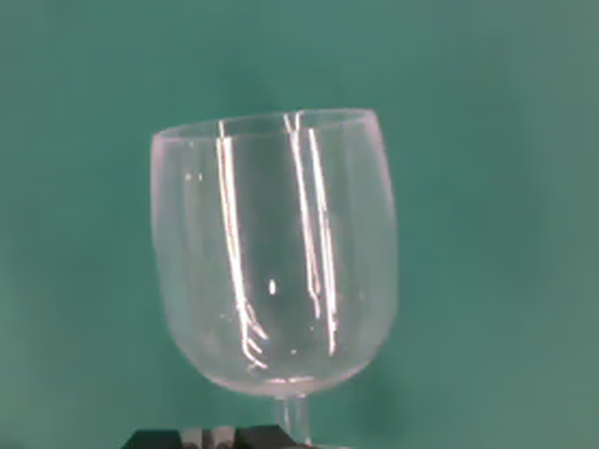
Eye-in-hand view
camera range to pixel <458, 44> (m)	0.419
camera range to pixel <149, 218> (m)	0.414
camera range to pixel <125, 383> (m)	0.419
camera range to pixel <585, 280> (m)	0.432
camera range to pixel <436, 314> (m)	0.428
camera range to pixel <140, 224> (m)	0.414
